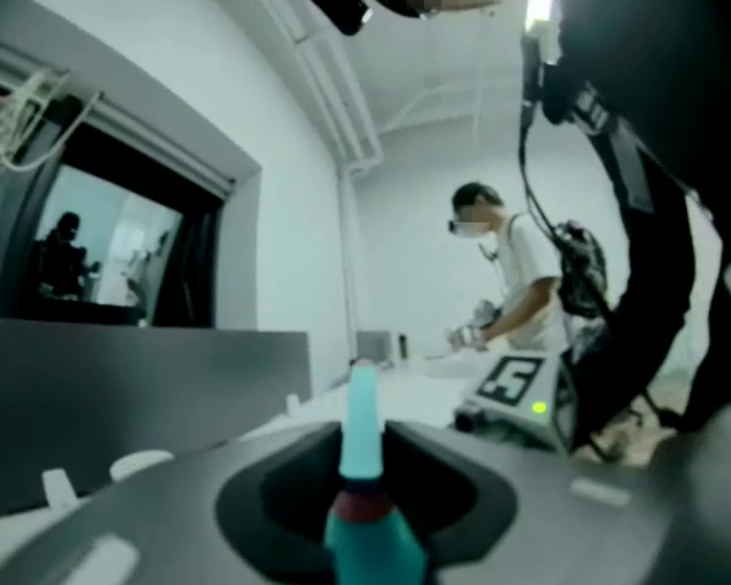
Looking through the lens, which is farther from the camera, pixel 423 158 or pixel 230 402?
pixel 423 158

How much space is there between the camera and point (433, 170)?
7.293 feet

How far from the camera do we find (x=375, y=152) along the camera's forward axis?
83.12 inches

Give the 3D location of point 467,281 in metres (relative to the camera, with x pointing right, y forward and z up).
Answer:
(0.944, 1.957, 0.112)

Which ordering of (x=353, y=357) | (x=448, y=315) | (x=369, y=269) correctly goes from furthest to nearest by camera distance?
(x=369, y=269), (x=448, y=315), (x=353, y=357)

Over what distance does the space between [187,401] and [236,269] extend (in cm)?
62.9

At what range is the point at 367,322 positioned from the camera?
2.04 meters

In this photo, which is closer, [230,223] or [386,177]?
[230,223]

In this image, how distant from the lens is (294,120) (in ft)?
4.30

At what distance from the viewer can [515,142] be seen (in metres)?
2.00

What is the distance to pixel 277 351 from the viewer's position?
55.2 cm

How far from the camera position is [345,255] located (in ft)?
6.26

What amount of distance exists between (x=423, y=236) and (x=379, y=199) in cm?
65.0

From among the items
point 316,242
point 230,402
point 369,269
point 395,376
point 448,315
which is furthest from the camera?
point 369,269

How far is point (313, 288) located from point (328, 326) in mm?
279

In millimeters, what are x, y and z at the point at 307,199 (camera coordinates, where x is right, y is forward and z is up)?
(-367, 1352, 602)

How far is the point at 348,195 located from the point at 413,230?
733 millimetres

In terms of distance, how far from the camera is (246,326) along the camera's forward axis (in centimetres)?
75.5

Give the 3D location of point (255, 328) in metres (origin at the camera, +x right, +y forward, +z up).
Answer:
(-0.402, 0.742, -0.126)

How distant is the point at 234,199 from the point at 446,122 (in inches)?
105.35

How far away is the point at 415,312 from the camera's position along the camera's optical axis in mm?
2047

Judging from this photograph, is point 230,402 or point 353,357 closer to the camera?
point 230,402

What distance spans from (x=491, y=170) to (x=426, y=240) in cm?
109.4
